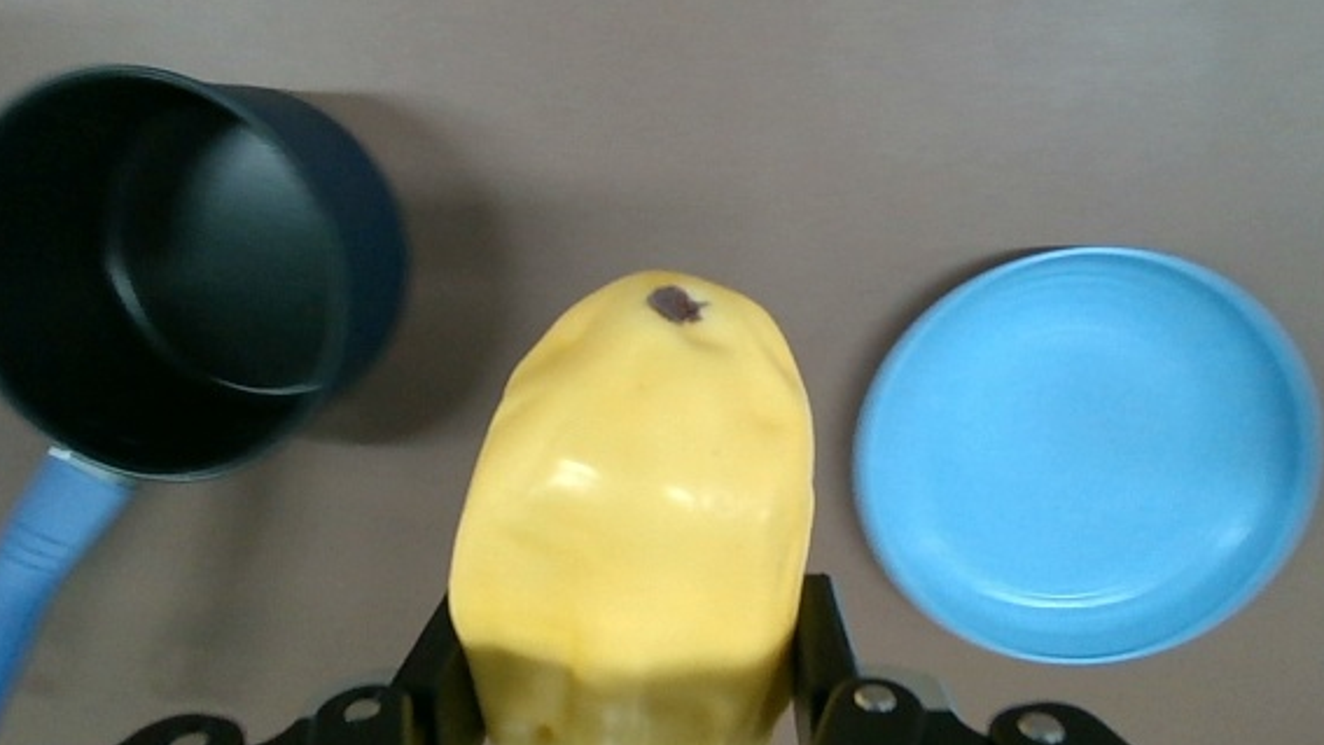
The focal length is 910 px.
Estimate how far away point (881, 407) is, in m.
0.41
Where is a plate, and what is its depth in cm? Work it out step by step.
Pixel: (1093, 430)
Edge pixels: (855, 455), (1320, 455)
Span in the image = 1320 - 855 = 465 px
Actual span ~ 20.0 cm
Depth = focal length * actual span / span in the image = 910 * 20.0 / 465 = 39.1 cm
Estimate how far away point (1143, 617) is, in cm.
42.3
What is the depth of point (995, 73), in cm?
39.8
